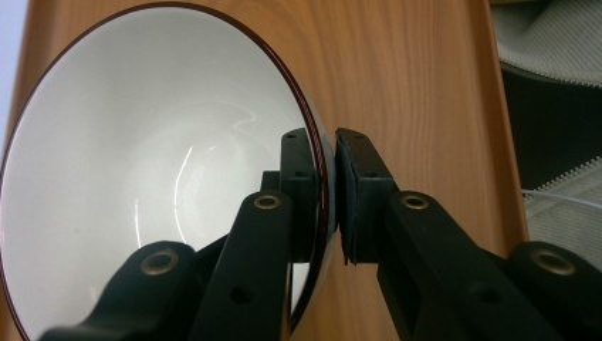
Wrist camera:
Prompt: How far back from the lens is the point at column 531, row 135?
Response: Roughly 195 mm

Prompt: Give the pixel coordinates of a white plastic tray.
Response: I don't see a white plastic tray.

